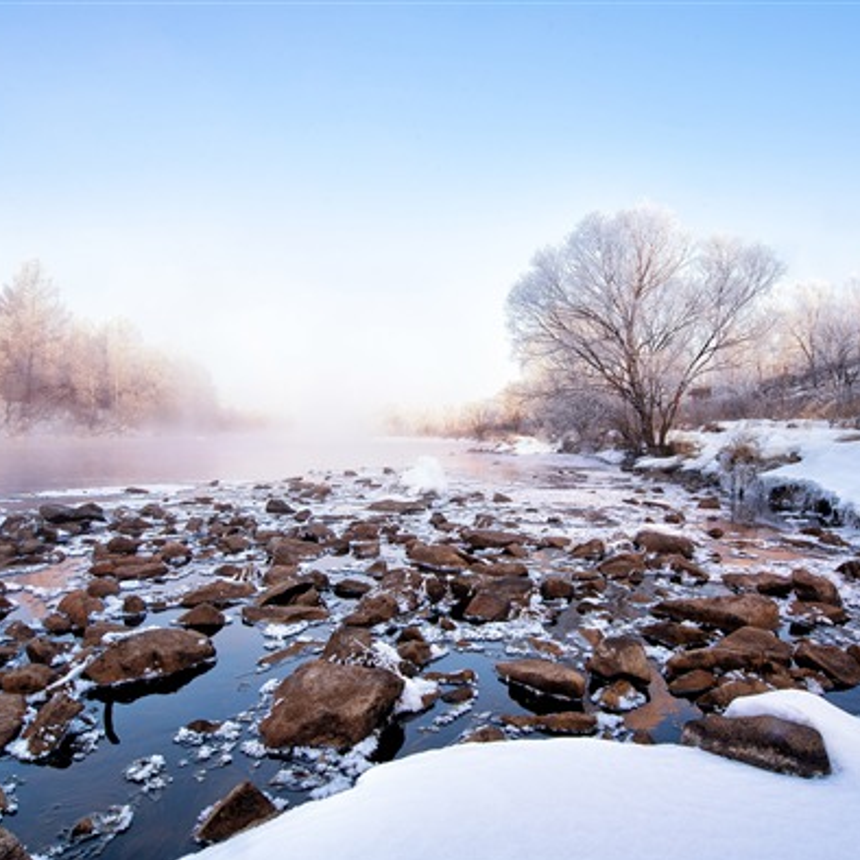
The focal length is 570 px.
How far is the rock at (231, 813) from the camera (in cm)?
236.3
